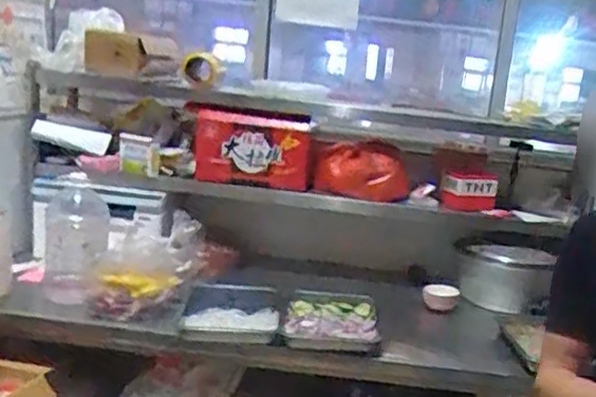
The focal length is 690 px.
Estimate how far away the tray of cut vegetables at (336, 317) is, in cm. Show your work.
Edges: (282, 325), (378, 331)
True span ≈ 25.6 cm
Span in pixels = √((378 − 282)² + (331 − 325)²) = 96 px
Depth = focal length × true span ÷ span in pixels = 690 × 25.6 ÷ 96 = 184.0 cm
